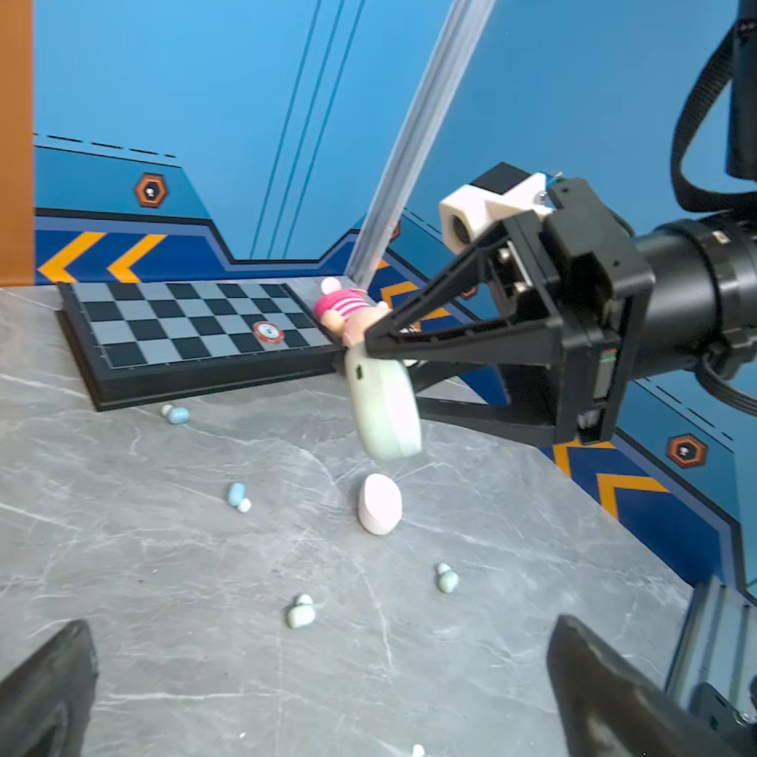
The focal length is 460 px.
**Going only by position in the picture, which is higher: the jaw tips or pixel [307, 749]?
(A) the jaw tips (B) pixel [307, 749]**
A

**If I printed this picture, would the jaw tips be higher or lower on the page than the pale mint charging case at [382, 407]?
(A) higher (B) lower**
B

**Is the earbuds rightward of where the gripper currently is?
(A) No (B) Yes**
A

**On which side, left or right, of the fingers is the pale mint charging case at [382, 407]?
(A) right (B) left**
A

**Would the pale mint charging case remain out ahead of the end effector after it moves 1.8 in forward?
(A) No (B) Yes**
B

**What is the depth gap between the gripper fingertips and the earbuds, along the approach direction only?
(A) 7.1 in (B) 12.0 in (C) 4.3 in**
A

